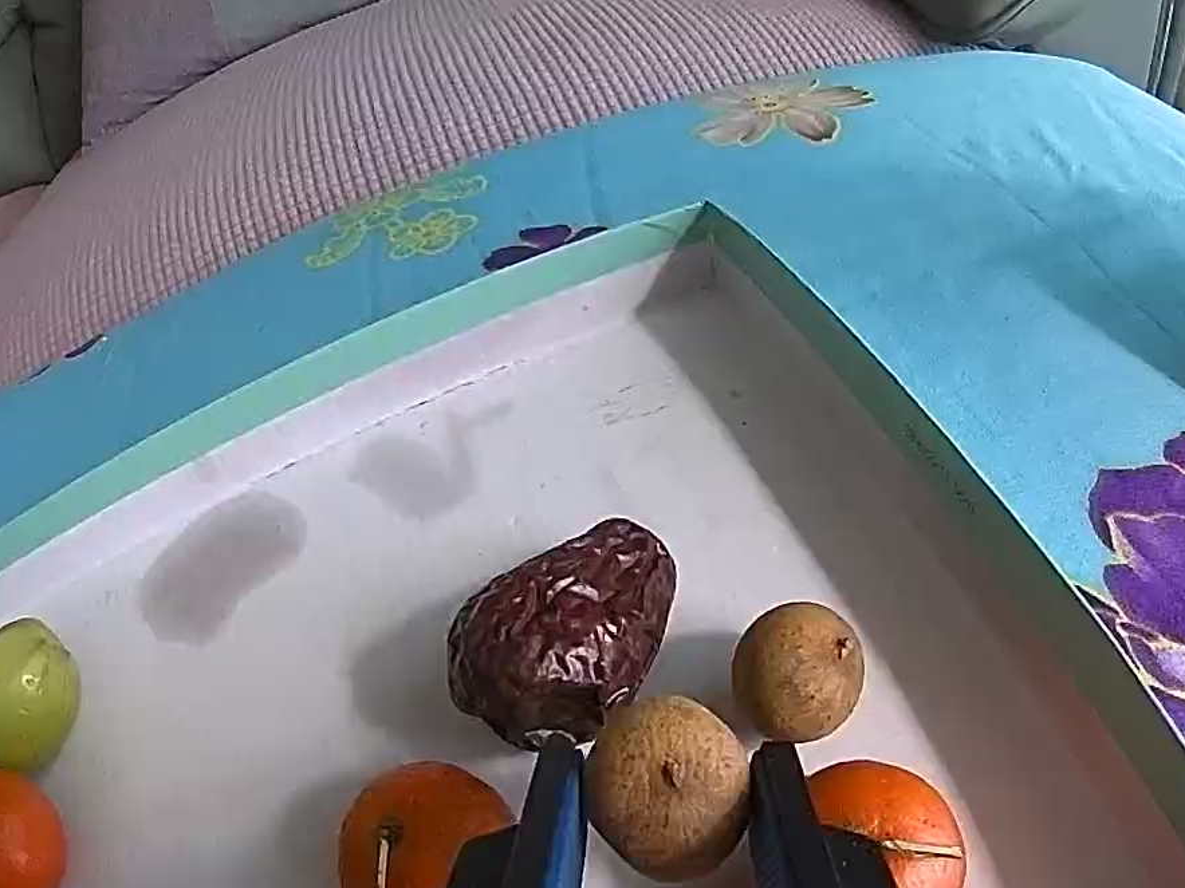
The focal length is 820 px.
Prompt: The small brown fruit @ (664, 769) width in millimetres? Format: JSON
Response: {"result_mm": 22}

